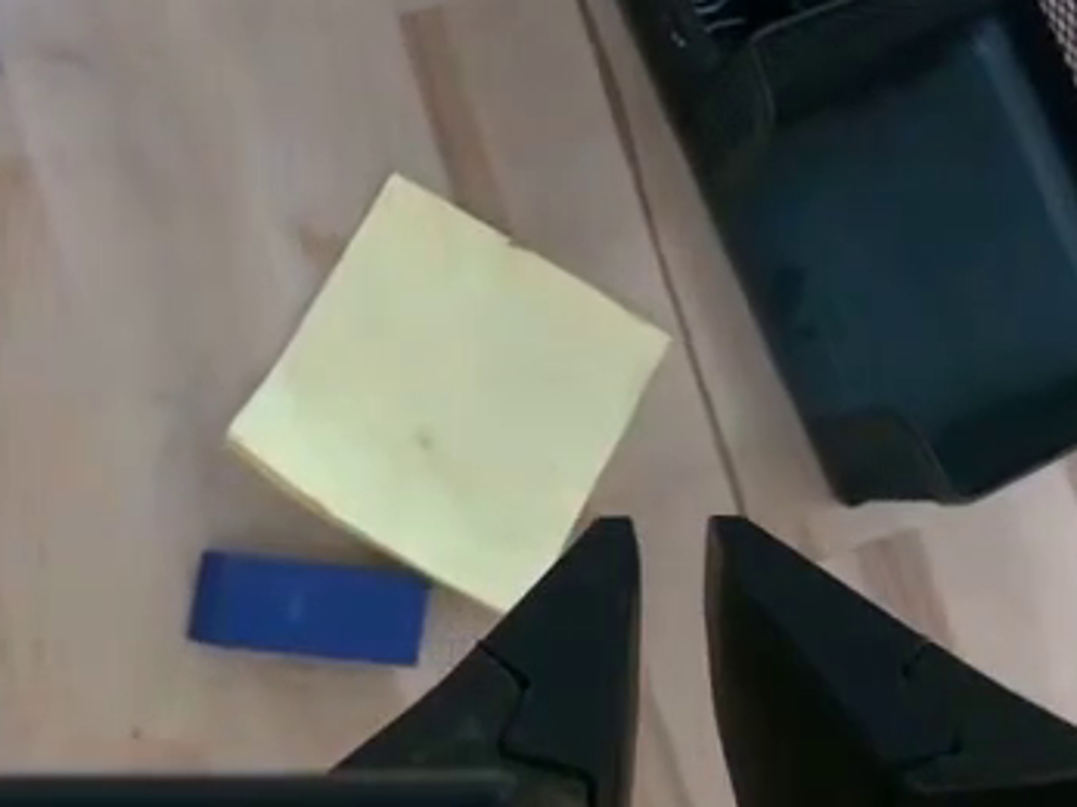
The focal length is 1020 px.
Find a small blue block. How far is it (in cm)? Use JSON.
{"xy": [293, 606], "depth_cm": 21.7}
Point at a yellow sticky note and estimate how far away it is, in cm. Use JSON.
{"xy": [436, 414], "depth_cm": 23.0}
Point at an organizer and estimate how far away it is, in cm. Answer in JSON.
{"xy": [1016, 246], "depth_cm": 26.0}
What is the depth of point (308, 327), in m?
0.228
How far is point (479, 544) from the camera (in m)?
0.226
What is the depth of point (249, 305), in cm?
22.8
